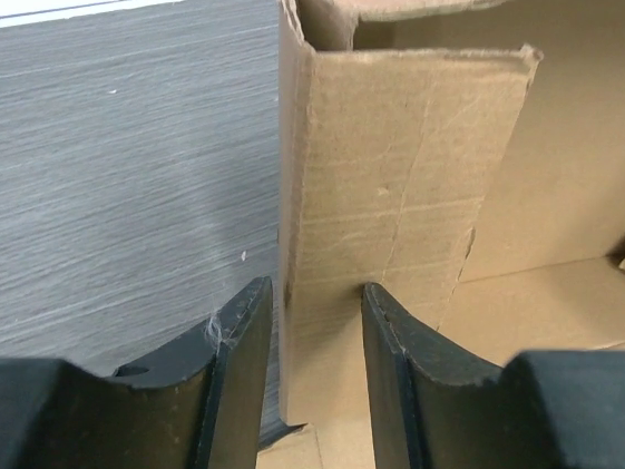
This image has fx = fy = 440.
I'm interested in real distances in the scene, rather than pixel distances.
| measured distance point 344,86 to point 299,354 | 10.7cm |
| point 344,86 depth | 9.7cm |
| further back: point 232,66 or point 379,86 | Point 232,66 |
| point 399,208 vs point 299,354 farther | Point 299,354 |
